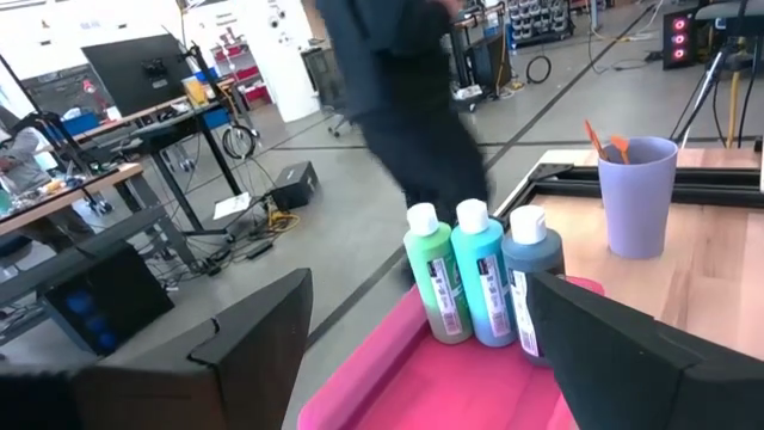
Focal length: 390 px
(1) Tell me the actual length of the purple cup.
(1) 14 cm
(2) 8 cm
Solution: 1
